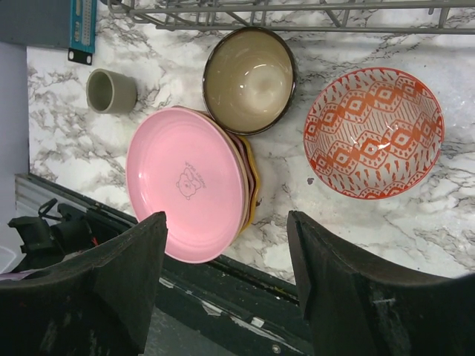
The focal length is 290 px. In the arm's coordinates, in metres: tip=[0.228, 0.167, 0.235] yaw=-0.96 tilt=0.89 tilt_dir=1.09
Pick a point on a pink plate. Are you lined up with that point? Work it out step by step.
Pink plate: at (183, 174)
Where the gripper would land if lowered vertically: (330, 177)
Offset right in the image ≈ -0.181 m
Offset up in the image ≈ 0.002 m
Image right, in the arm's axes = (cos(yaw), sin(yaw)) = (cos(-0.96), sin(-0.96)) = (0.574, -0.819)
Image up, in the arm's axes = (-sin(yaw), cos(yaw)) = (0.819, 0.574)
Move = offset right × image right + offset up × image up = -0.181 × (0.574, -0.819) + 0.002 × (0.819, 0.574) = (-0.102, 0.149) m
Target = tip + move = (0.228, 0.167) + (-0.102, 0.149) = (0.126, 0.316) m
Length of the move = √((-0.102)² + 0.149²) = 0.181 m
Lined up (within 0.02 m)? 0.181 ≥ 0.02, so no
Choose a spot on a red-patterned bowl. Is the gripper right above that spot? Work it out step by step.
Red-patterned bowl: at (373, 133)
Where the gripper would land if lowered vertically: (330, 177)
Offset right in the image ≈ 0.046 m
Offset up in the image ≈ 0.050 m
Image right, in the arm's axes = (cos(yaw), sin(yaw)) = (cos(-0.96), sin(-0.96)) = (0.574, -0.819)
Image up, in the arm's axes = (-sin(yaw), cos(yaw)) = (0.819, 0.574)
Move = offset right × image right + offset up × image up = 0.046 × (0.574, -0.819) + 0.050 × (0.819, 0.574) = (0.067, -0.009) m
Target = tip + move = (0.228, 0.167) + (0.067, -0.009) = (0.295, 0.158) m
Length of the move = √(0.067² + (-0.009)²) = 0.068 m
Lined up (within 0.02 m)? 0.068 ≥ 0.02, so no
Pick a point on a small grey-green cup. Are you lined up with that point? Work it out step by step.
Small grey-green cup: at (102, 98)
Where the gripper would land if lowered vertically: (330, 177)
Offset right in the image ≈ -0.354 m
Offset up in the image ≈ 0.120 m
Image right, in the arm's axes = (cos(yaw), sin(yaw)) = (cos(-0.96), sin(-0.96)) = (0.574, -0.819)
Image up, in the arm's axes = (-sin(yaw), cos(yaw)) = (0.819, 0.574)
Move = offset right × image right + offset up × image up = -0.354 × (0.574, -0.819) + 0.120 × (0.819, 0.574) = (-0.105, 0.359) m
Target = tip + move = (0.228, 0.167) + (-0.105, 0.359) = (0.123, 0.526) m
Length of the move = √((-0.105)² + 0.359²) = 0.374 m
Lined up (within 0.02 m)? 0.374 ≥ 0.02, so no
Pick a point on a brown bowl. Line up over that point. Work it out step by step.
Brown bowl: at (249, 76)
Where the gripper would land if lowered vertically: (330, 177)
Offset right in the image ≈ -0.094 m
Offset up in the image ≈ 0.123 m
Image right, in the arm's axes = (cos(yaw), sin(yaw)) = (cos(-0.96), sin(-0.96)) = (0.574, -0.819)
Image up, in the arm's axes = (-sin(yaw), cos(yaw)) = (0.819, 0.574)
Move = offset right × image right + offset up × image up = -0.094 × (0.574, -0.819) + 0.123 × (0.819, 0.574) = (0.047, 0.148) m
Target = tip + move = (0.228, 0.167) + (0.047, 0.148) = (0.275, 0.315) m
Length of the move = √(0.047² + 0.148²) = 0.155 m
Lined up before moving (within 0.02 m)? 0.155 ≥ 0.02, so no
